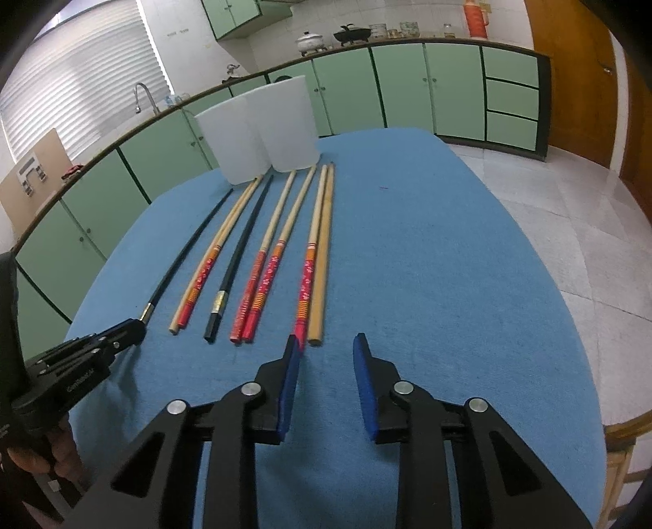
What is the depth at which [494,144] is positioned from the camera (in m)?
1.211

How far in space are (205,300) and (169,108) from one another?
1600 mm

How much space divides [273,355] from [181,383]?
71 millimetres

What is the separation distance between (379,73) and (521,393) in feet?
6.049

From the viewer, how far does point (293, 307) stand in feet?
0.515

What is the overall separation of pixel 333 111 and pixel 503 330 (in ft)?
6.593

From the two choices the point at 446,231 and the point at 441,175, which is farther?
the point at 441,175

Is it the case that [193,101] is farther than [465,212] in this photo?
Yes

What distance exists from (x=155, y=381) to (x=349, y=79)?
6.355 feet

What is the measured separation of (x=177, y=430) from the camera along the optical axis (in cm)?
5.0

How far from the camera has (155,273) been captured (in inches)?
9.31

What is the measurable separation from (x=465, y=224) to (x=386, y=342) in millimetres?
114

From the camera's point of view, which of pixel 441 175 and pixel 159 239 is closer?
pixel 441 175

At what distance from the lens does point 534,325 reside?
0.340 ft

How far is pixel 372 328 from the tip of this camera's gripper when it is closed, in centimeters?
2.6

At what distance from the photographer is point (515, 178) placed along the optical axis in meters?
1.004

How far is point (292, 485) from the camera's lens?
0.279ft

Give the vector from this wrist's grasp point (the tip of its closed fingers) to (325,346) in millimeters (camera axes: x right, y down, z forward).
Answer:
(-1, 2, 4)

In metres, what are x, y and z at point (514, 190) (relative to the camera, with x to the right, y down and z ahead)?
(0.943, -0.433, 0.936)

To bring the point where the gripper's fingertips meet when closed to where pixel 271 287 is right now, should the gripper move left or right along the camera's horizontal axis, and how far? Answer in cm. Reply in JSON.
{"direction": "left", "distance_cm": 4.0}

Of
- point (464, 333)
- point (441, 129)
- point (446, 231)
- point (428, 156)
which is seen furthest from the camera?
point (441, 129)

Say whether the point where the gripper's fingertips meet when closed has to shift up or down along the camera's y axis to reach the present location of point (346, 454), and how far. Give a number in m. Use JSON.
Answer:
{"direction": "down", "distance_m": 0.044}

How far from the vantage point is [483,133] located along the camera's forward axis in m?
1.206

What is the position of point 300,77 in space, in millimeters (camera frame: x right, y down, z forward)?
(-30, -232, 222)

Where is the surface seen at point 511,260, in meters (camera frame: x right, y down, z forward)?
(0.126, -0.011, 0.136)

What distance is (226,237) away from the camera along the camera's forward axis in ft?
0.779

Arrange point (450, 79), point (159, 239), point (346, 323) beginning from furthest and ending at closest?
point (450, 79), point (159, 239), point (346, 323)
